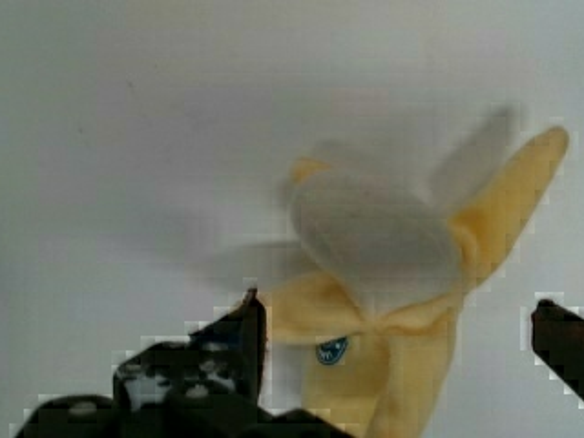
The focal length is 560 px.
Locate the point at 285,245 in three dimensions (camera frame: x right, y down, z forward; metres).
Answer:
(-0.002, 0.010, 0.206)

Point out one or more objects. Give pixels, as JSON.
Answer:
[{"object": "banana", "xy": [385, 254]}]

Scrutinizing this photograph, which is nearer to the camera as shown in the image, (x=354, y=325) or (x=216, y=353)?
(x=216, y=353)

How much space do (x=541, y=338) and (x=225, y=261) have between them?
105 mm

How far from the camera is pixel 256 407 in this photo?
9.7 cm

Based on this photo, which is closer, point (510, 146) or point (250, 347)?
point (250, 347)

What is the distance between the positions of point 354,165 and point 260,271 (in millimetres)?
53

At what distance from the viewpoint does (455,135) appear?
0.689 feet

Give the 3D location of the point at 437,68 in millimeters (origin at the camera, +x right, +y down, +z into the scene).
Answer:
(54, -56, 210)

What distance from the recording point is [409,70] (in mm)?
209

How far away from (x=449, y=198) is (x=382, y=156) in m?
0.030

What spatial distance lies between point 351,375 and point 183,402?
111mm

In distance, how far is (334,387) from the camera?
0.659 feet

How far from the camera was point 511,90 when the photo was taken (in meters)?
0.209

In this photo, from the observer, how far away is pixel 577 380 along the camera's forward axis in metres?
0.147

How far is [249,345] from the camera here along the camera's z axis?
12.6 cm

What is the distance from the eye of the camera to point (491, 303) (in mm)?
213
